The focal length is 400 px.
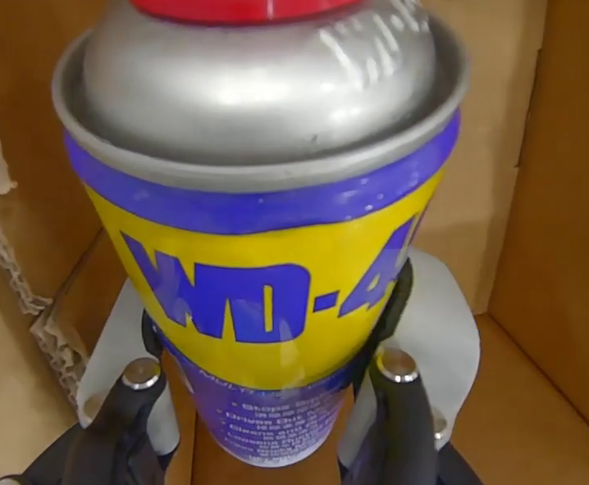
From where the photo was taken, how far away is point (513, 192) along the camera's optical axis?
10.24 inches

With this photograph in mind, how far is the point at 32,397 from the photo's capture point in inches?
3.40

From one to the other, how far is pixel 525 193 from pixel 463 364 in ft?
0.659

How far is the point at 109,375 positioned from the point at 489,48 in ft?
0.790

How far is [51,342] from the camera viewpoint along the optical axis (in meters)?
0.090

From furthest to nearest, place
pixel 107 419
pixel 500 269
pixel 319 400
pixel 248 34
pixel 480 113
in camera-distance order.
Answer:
pixel 500 269
pixel 480 113
pixel 319 400
pixel 107 419
pixel 248 34

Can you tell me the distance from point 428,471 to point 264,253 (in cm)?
4.9

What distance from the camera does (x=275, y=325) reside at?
0.069m

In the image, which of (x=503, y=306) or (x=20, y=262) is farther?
(x=503, y=306)

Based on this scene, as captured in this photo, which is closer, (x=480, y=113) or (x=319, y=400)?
(x=319, y=400)

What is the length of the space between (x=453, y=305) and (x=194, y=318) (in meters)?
0.061

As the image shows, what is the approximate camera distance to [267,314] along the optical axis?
0.066m

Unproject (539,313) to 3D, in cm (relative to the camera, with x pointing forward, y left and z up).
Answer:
(24.9, -15.1, -4.4)

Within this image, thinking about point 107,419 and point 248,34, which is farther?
point 107,419

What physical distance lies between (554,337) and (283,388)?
0.718 ft

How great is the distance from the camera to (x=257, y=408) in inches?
3.67

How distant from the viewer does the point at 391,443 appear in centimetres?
6.9

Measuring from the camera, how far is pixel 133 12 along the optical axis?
0.054 m

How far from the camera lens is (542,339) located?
0.248 metres

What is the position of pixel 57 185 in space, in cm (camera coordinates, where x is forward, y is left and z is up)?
(10.5, 6.8, 1.6)

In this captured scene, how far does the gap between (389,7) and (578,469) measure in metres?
0.237

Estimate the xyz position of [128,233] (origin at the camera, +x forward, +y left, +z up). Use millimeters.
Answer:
(60, 27, 1)

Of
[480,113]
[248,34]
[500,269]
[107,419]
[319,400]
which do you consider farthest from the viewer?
[500,269]
